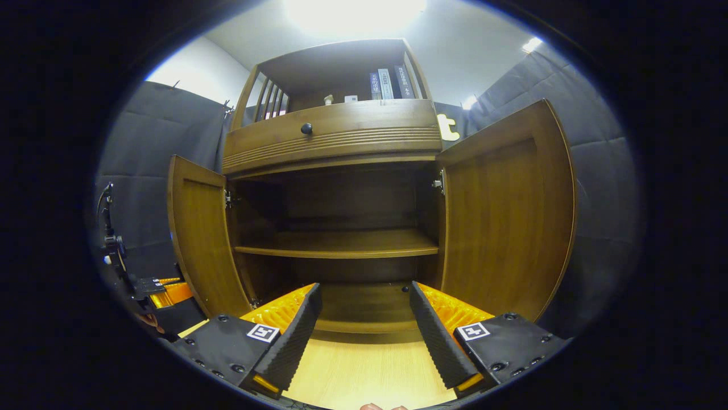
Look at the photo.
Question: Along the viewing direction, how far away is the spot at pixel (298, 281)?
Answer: The camera is 817 millimetres from the spot at pixel (298, 281).

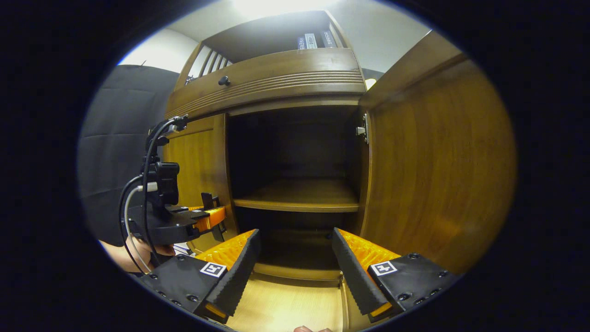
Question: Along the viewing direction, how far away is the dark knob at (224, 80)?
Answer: The camera is 241 millimetres from the dark knob at (224, 80).

